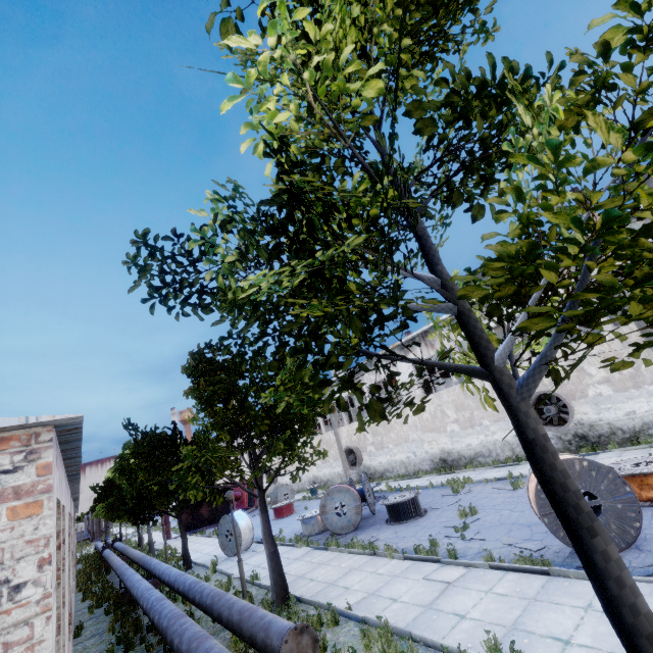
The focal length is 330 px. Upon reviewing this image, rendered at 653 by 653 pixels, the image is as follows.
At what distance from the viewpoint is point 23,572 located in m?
3.15

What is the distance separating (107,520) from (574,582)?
49221 millimetres

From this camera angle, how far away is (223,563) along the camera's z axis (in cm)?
1673

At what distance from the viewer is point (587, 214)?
305 cm

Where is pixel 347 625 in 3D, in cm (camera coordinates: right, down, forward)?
(49, 706, 770)

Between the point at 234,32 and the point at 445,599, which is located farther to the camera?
the point at 445,599

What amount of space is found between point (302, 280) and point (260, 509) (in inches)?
378

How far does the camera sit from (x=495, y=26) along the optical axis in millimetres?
4867

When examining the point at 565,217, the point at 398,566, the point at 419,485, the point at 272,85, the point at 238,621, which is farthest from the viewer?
the point at 419,485

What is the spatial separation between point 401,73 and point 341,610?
11.2 metres

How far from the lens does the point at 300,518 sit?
1742 centimetres

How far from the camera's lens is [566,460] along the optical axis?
800 centimetres

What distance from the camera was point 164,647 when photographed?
28.7 feet

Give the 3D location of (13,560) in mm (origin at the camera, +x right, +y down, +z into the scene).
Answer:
(-3021, 2262, 3154)

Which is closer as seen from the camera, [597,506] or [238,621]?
[238,621]

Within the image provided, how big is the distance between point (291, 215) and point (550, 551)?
10372 mm

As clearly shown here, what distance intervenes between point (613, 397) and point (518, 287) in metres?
16.3

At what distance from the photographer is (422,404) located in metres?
3.81

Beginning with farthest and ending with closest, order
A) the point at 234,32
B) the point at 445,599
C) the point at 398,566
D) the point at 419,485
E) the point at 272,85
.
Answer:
the point at 419,485 → the point at 398,566 → the point at 445,599 → the point at 272,85 → the point at 234,32

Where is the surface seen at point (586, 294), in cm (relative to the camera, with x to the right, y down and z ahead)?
(189, -23, 237)

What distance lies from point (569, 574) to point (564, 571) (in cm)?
9

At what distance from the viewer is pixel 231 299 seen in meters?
3.71

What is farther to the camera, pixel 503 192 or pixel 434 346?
pixel 434 346
